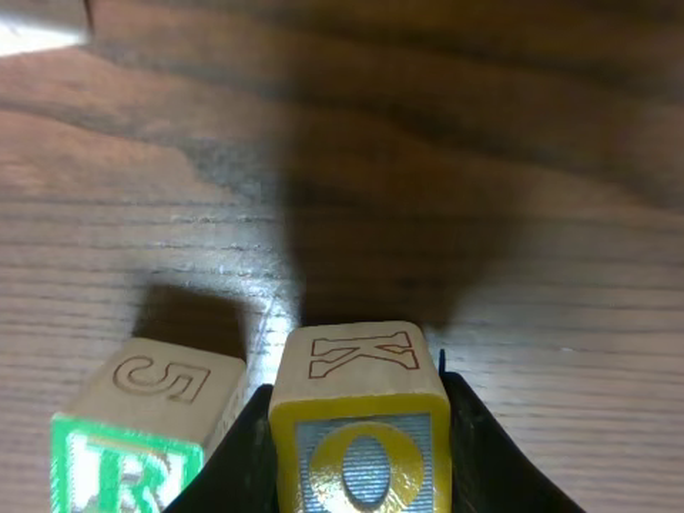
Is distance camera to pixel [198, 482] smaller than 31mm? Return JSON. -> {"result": false}
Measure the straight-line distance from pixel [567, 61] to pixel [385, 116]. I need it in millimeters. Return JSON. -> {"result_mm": 37}
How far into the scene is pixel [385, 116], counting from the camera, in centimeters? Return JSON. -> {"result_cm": 9.4}
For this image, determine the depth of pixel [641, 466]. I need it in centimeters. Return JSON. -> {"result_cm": 11.7}
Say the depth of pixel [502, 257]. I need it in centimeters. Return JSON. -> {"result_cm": 10.2}
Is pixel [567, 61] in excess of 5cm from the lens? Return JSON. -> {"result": true}
